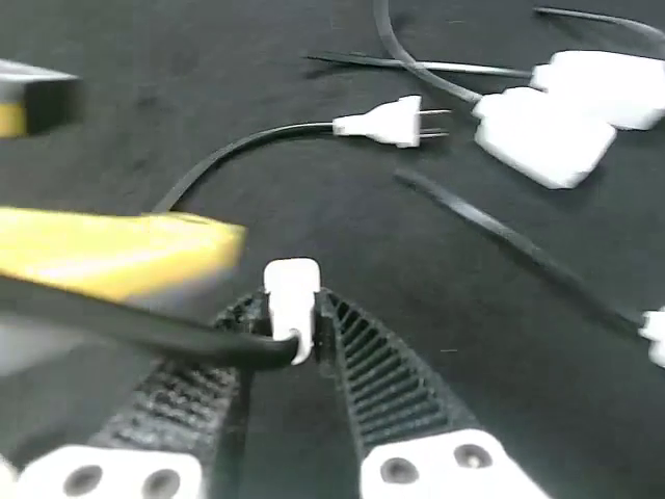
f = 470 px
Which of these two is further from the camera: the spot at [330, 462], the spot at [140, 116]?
the spot at [140, 116]
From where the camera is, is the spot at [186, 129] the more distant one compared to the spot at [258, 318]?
yes
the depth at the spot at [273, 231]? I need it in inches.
approximately 9.6 inches
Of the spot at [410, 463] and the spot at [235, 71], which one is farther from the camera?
the spot at [235, 71]
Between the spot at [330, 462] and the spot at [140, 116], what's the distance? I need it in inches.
approximately 8.5 inches
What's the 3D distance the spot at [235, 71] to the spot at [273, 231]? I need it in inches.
approximately 4.3 inches
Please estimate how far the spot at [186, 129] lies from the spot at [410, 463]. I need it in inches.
approximately 9.5 inches
